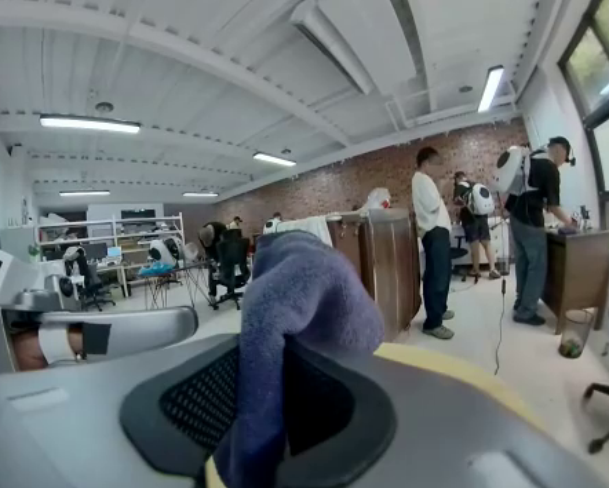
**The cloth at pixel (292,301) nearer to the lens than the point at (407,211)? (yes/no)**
yes

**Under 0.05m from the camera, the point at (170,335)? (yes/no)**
no

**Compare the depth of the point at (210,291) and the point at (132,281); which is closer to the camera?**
the point at (210,291)

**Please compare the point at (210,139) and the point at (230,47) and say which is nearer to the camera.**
the point at (230,47)

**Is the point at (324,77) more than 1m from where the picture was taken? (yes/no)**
yes

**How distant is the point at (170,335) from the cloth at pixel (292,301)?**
roughly 0.08m

